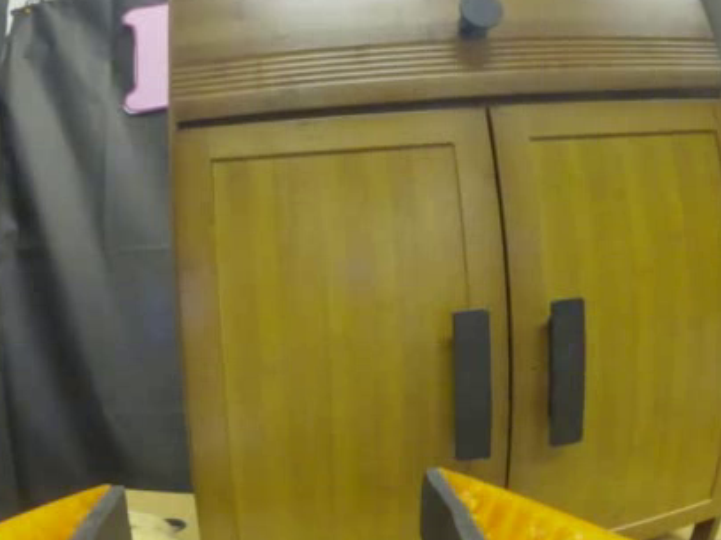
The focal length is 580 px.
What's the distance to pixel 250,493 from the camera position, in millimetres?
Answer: 304 millimetres
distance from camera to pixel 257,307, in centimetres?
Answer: 30.3 centimetres
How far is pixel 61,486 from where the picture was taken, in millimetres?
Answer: 975 millimetres
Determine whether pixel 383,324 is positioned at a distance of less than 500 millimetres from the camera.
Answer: yep
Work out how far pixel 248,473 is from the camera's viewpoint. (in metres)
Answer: 0.304 metres
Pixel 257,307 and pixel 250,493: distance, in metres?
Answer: 0.126 metres
